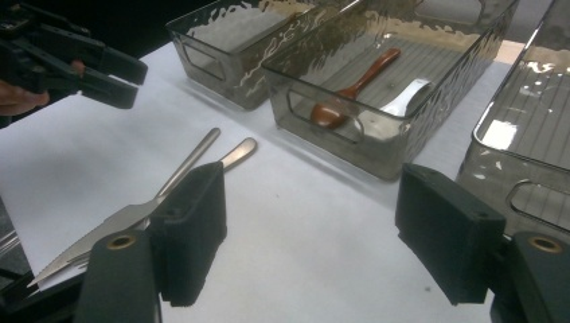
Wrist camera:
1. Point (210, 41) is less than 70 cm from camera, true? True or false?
true
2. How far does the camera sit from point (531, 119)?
28.7 cm
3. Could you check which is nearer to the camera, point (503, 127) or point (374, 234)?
point (374, 234)
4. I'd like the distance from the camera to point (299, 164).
29.2 cm
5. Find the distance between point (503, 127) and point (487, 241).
28.1 cm
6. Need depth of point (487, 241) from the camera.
6.6 cm
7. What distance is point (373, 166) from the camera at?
25.9 cm
